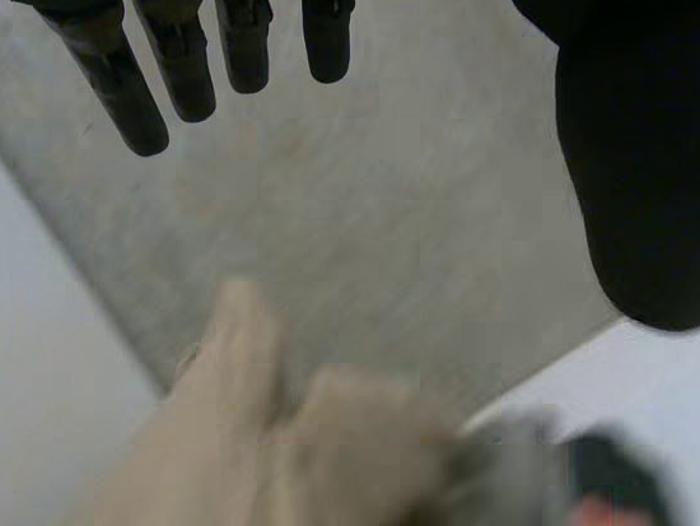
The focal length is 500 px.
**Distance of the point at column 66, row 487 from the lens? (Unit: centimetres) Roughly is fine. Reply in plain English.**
From the viewpoint of this photo, the point at column 66, row 487 is 42 cm away.

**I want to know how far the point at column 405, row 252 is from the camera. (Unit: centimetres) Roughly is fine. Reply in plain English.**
From the lens, the point at column 405, row 252 is about 61 cm away.

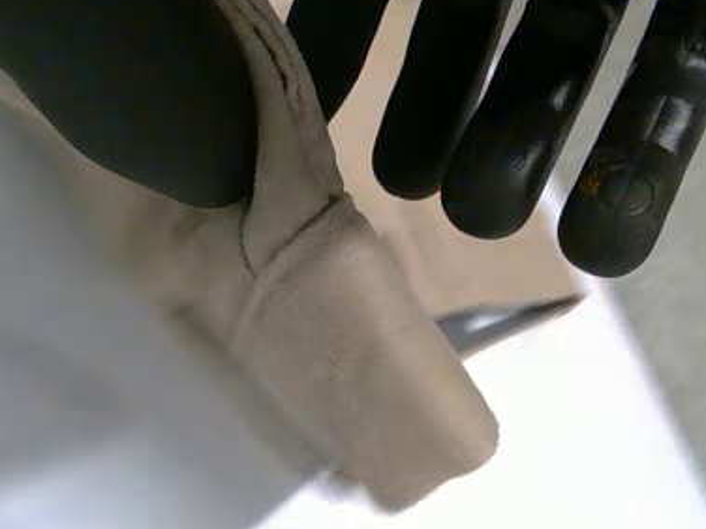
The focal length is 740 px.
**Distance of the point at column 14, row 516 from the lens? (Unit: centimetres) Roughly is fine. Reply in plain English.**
From the viewpoint of this photo, the point at column 14, row 516 is 16 cm away.

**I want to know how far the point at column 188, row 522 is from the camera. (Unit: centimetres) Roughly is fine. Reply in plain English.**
From the lens, the point at column 188, row 522 is about 19 cm away.

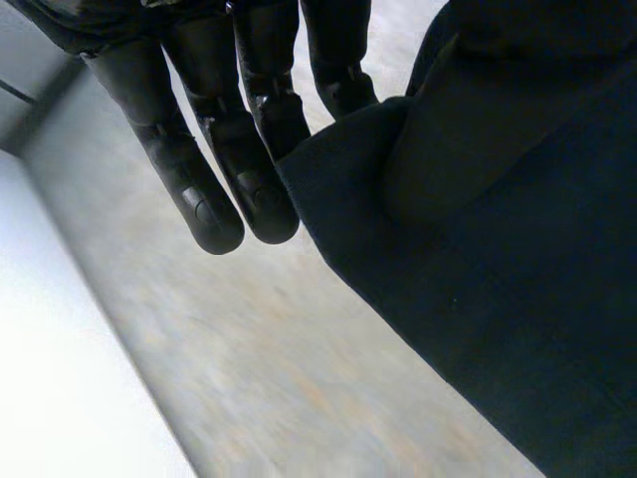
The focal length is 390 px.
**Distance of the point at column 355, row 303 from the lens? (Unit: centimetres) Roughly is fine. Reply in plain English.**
From the viewpoint of this photo, the point at column 355, row 303 is 59 cm away.

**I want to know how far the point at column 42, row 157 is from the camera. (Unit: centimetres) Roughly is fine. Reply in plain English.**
From the lens, the point at column 42, row 157 is about 114 cm away.

